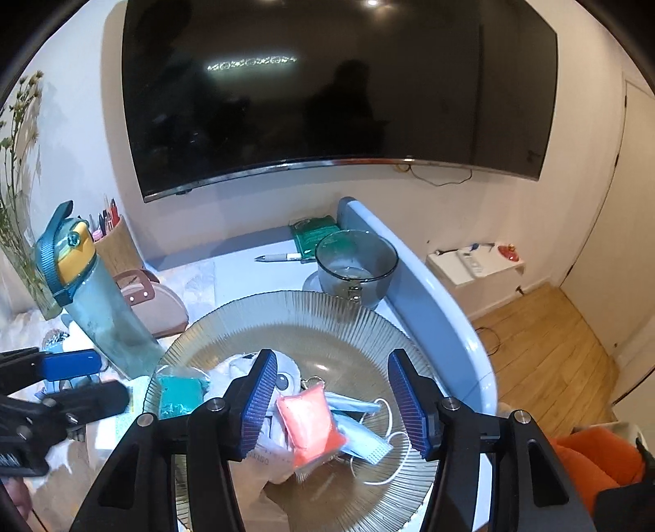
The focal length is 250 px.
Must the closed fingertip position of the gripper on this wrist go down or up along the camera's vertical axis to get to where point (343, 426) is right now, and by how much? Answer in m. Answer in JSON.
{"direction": "down", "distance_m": 0.086}

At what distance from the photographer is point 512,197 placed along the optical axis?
2.208ft

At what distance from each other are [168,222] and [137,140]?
0.204 metres

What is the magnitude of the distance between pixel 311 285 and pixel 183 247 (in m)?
0.282

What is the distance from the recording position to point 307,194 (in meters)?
0.471

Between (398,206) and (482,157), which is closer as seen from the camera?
(482,157)

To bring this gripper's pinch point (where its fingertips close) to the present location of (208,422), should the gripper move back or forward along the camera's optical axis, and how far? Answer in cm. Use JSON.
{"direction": "back", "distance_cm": 6.6}

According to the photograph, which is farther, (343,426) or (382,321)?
(382,321)

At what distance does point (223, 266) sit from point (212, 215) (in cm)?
10.7

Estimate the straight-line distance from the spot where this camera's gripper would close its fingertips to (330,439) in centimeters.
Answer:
10.4

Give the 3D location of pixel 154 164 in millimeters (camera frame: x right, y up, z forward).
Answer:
(-226, 162, 241)

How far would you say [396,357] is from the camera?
105 mm

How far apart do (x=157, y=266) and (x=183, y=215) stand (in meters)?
0.111

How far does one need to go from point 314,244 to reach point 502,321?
1370mm

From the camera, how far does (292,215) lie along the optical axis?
1.613 ft

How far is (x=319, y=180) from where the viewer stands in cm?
45.6

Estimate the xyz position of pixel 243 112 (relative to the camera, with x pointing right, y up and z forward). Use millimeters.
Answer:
(-107, 221, 247)

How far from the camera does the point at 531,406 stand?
2.846 ft

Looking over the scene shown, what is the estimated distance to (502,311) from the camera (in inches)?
51.25

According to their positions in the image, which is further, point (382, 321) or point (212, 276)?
point (212, 276)

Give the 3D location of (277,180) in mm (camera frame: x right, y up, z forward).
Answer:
(-94, 201, 430)

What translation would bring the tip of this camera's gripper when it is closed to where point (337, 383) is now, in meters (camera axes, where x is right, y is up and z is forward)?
(0.008, -0.069, 0.141)

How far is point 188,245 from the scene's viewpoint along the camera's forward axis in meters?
0.447

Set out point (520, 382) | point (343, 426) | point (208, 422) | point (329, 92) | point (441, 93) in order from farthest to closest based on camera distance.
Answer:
point (520, 382)
point (441, 93)
point (329, 92)
point (343, 426)
point (208, 422)

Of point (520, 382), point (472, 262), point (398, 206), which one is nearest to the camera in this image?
point (398, 206)

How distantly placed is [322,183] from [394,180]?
16.3 centimetres

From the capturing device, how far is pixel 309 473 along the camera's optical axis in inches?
7.68
